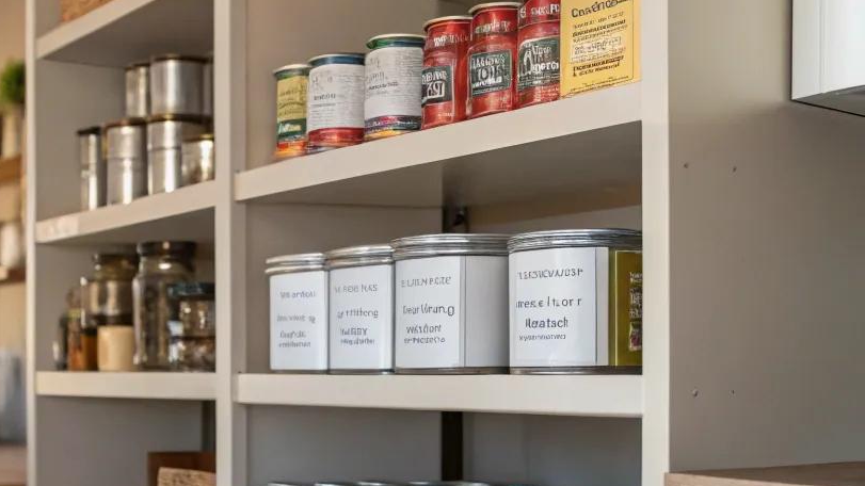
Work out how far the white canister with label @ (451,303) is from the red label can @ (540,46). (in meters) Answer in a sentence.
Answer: The distance is about 0.27 m.
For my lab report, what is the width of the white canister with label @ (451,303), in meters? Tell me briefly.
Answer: About 0.11 m.
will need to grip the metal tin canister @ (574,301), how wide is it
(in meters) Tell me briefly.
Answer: Close to 0.12 m.
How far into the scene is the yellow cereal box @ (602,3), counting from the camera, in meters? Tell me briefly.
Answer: Approximately 1.90 m.
